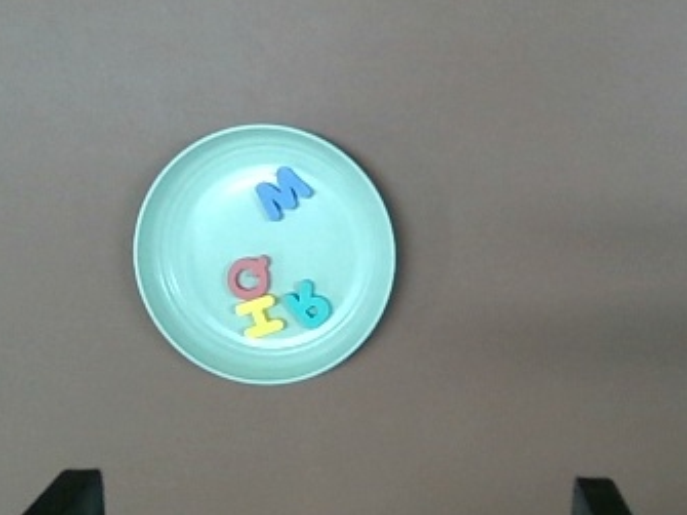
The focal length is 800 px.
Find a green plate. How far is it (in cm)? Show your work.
Position in the image: (263, 239)
Opposite edges: (134, 255), (394, 255)
Size in the image = 394 - 134 = 260 px
Physical size: about 19.8 cm
Distance = focal length * physical size / size in the image = 800 * 19.8 / 260 = 60.9 cm
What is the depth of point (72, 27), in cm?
61.0
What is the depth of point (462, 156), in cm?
61.6
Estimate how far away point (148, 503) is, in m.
0.651
